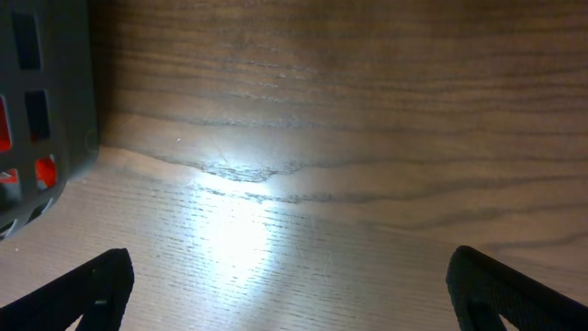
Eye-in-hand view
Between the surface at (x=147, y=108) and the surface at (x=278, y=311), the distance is 0.180 meters.
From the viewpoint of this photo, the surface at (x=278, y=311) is 0.234 meters away.
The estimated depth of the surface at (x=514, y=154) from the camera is 0.168 meters.
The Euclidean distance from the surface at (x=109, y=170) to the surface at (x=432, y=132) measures 0.223 meters.
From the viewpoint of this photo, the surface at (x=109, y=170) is 0.220 meters away.
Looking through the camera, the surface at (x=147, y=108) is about 0.199 meters away.
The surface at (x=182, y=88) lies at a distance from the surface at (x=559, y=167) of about 0.228 meters.
